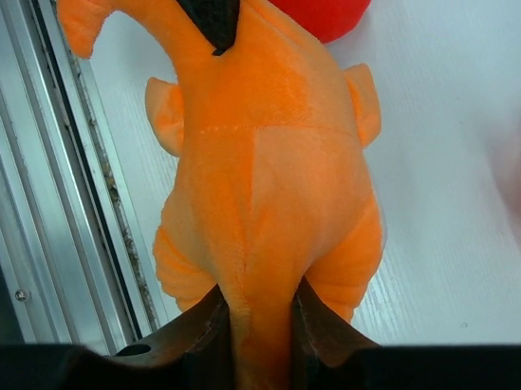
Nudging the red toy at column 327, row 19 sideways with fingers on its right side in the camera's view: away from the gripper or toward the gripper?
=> toward the gripper
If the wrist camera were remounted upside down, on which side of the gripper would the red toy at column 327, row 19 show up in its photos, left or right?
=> left
